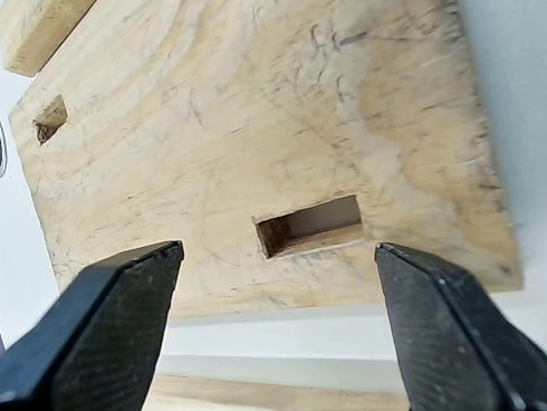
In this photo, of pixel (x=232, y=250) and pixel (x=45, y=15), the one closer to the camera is pixel (x=232, y=250).
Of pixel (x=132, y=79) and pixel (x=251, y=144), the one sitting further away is pixel (x=132, y=79).
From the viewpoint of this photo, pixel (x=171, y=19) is 5 inches away.
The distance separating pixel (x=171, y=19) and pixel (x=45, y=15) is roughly 4 inches.
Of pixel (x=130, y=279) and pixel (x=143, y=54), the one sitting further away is pixel (x=143, y=54).
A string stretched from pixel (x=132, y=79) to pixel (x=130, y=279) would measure 4 inches.
